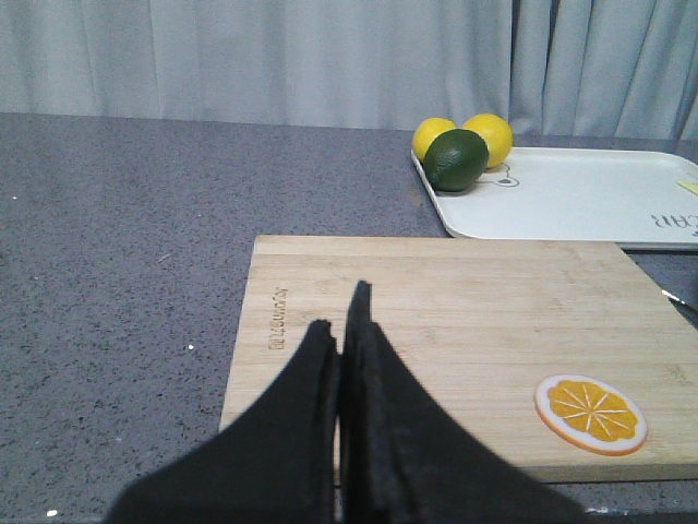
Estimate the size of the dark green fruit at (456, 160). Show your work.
Physical size ≈ 7.0 cm
Opposite edges: (424, 160), (488, 160)
Apparent size = 488 - 424 = 64 px
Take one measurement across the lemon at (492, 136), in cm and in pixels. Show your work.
Physical size ≈ 6.4 cm
Opposite edges: (478, 114), (505, 156)
Apparent size = √((505 - 478)² + (156 - 114)²) = 50 px
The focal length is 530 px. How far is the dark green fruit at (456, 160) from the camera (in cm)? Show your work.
Depth = focal length × physical size / apparent size = 530 × 7.0 / 64 = 58.0 cm
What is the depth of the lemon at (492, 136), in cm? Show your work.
Depth = focal length × physical size / apparent size = 530 × 6.4 / 50 = 67.8 cm
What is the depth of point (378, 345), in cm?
10.5
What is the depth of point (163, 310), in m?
0.400
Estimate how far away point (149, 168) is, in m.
0.642
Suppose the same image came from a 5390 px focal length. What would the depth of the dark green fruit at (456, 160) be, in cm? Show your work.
Depth = focal length × physical size / apparent size = 5390 × 7.0 / 64 = 589.5 cm
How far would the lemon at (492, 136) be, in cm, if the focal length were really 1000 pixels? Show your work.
Depth = focal length × physical size / apparent size = 1000 × 6.4 / 50 = 128.0 cm
